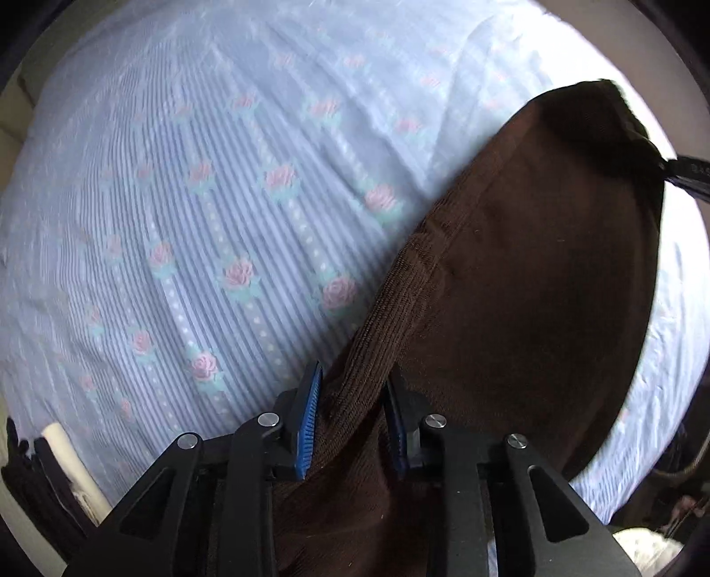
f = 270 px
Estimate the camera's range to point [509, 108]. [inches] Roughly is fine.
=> 7
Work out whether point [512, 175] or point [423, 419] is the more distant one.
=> point [512, 175]
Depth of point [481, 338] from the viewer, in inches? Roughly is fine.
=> 6
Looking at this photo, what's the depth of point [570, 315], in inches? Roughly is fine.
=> 6
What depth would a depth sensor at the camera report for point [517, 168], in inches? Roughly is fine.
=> 6
